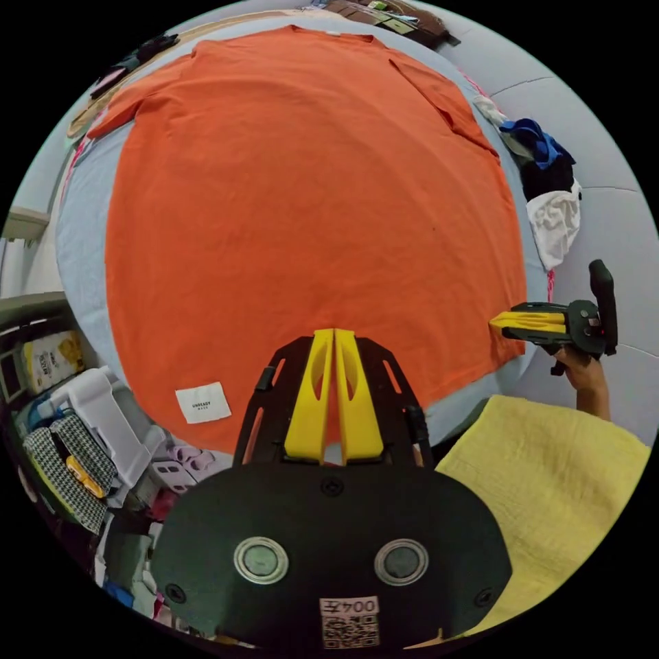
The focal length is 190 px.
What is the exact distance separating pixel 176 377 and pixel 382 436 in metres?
0.188

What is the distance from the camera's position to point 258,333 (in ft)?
0.550

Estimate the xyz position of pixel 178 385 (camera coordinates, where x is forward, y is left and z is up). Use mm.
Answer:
(149, 150, -47)

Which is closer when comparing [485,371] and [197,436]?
[197,436]

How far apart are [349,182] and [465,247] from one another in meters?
0.178

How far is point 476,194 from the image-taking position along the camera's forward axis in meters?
0.206

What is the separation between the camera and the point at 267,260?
0.160 m

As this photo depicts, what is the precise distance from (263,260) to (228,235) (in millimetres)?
42

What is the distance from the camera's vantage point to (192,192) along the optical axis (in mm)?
126

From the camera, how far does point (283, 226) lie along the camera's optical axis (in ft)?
0.519

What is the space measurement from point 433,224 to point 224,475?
286mm

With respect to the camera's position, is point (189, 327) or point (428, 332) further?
point (428, 332)

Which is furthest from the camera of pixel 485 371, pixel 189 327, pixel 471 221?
pixel 485 371

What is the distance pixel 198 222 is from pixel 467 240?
12.84 inches

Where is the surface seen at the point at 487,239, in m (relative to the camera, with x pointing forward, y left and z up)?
(0.226, -0.247, 0.154)

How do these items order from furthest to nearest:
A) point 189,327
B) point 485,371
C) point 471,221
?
1. point 485,371
2. point 471,221
3. point 189,327

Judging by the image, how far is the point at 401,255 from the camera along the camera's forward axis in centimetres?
19.2

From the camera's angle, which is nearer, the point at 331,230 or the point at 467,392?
the point at 331,230

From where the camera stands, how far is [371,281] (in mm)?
189

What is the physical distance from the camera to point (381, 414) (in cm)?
7.4

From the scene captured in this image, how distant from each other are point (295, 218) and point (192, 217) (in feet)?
0.329

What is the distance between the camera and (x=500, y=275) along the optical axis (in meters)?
0.250

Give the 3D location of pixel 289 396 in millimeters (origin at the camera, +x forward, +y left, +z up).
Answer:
(80, 19, -25)
